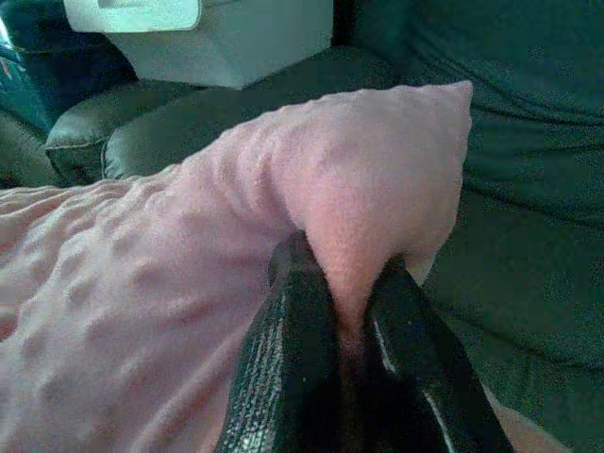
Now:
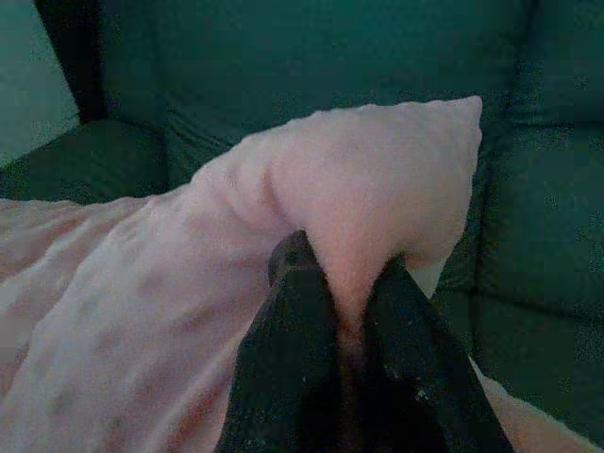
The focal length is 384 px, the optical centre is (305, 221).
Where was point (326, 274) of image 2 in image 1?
moved
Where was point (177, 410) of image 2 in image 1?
moved
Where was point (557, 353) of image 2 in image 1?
out of view
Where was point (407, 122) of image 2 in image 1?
moved
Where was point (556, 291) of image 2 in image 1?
out of view
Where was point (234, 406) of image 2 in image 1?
on the gripper
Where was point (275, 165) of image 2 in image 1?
moved
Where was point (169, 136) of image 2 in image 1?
[413, 60]
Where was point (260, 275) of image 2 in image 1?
moved
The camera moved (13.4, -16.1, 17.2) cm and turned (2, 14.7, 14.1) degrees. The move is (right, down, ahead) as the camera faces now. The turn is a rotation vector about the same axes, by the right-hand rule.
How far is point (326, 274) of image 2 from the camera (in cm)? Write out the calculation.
Same point in image 1: it moved, so can't triangulate
Depth by eye ≈ 7.3 cm
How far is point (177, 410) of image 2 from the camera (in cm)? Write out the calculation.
Same point in image 1: it moved, so can't triangulate
Depth by eye ≈ 8.2 cm
